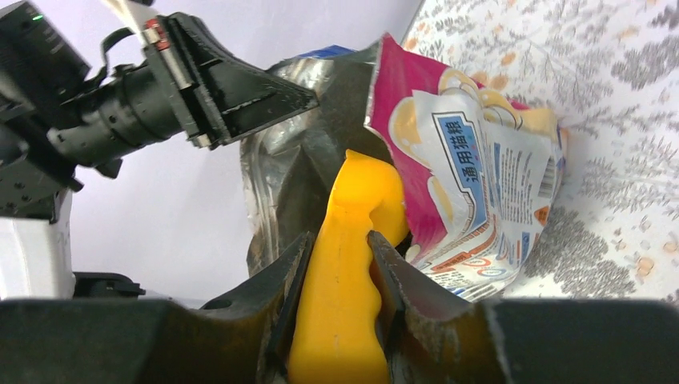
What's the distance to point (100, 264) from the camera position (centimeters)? 73.6 cm
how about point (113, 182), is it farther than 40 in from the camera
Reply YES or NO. NO
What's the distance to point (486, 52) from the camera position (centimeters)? 55.1 cm
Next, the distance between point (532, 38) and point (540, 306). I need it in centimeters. 57.3 cm
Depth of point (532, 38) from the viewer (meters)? 0.491 m
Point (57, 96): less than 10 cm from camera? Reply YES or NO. NO
